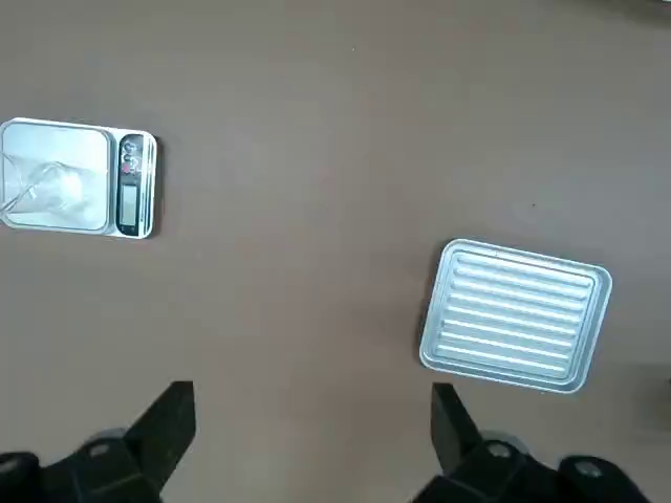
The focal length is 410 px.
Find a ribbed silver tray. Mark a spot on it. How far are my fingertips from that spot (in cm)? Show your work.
Where the fingertips would meet: pixel (315, 389), depth ≈ 15.6 cm
Ribbed silver tray: pixel (516, 316), depth ≈ 60.6 cm
Forward = object depth - fingertip depth = 60.6 - 15.6 = 45.0 cm
Right of the fingertips ≈ 27.6 cm
Down from the fingertips ≈ 3.9 cm
Straight-line distance = sqrt(forward^2 + right^2 + down^2) = sqrt(45.0^2 + 27.6^2 + 3.9^2) = 52.9 cm
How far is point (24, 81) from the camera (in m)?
0.562
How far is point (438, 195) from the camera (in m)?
0.585
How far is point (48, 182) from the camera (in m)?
0.559
